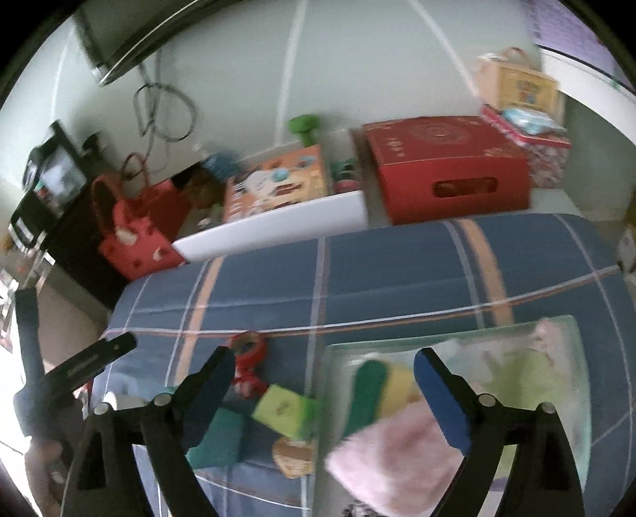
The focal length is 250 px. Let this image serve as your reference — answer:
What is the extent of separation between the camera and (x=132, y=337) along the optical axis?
0.196 meters

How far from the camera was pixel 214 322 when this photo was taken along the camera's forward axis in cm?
34.9

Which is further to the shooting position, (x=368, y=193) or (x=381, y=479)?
(x=368, y=193)

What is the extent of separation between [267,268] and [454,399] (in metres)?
0.348

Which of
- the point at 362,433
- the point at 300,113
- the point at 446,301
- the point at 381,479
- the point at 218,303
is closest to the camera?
the point at 381,479

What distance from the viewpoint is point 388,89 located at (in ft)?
1.481

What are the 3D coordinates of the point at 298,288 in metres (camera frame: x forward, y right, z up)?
(0.342, -0.033, -0.011)

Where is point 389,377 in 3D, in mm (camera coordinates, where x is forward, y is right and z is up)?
(161, 48, -69)

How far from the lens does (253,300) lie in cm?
35.3

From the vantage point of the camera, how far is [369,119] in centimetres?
52.4

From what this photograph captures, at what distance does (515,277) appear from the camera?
9.77 inches

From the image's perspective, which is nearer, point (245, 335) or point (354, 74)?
point (245, 335)

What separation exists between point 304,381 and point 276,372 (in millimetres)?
39

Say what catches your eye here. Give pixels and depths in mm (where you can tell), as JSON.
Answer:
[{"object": "clear tray", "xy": [572, 330]}, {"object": "pale green cloth", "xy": [513, 378], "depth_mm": 185}]

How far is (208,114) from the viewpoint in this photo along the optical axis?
0.497 m

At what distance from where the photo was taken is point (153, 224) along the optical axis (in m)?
0.421

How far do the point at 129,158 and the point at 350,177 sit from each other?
0.588 meters

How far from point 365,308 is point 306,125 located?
459 millimetres
